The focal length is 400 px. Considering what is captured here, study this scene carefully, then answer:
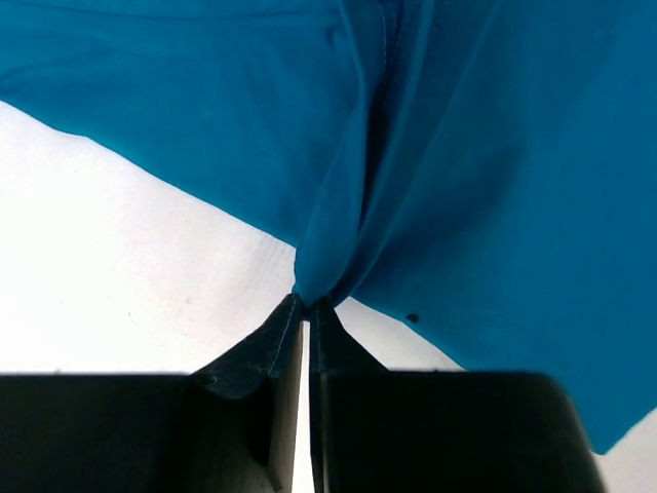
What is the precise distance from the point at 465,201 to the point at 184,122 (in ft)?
0.411

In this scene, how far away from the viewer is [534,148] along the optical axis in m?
0.150

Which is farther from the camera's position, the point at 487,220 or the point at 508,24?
the point at 487,220

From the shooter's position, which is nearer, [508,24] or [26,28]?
[508,24]

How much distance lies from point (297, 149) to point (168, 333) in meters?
0.125

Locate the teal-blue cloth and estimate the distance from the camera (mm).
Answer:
(493, 185), 157 mm

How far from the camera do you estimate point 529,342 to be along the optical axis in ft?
0.584

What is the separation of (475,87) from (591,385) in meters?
0.139

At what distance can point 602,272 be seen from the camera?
0.532 ft

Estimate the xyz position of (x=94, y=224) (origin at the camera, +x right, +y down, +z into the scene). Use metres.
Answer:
(-0.115, -0.014, 0.199)

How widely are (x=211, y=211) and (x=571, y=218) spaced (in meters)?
0.151

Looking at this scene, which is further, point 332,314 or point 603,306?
point 603,306

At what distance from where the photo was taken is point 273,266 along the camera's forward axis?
0.190m

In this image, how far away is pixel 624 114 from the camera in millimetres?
139

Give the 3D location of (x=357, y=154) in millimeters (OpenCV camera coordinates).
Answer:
(13, -39, 157)

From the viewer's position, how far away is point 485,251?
0.547 ft

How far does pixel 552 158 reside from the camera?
150 millimetres

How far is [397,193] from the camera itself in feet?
0.533
